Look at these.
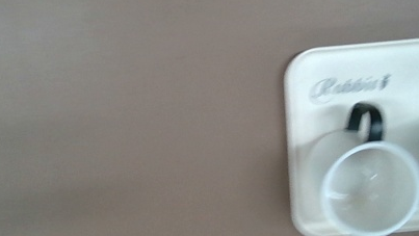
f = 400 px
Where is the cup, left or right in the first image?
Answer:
right
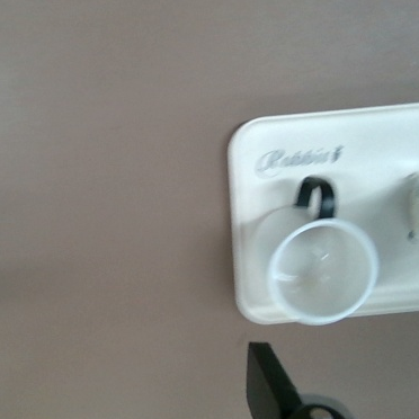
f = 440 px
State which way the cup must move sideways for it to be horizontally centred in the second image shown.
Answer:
left
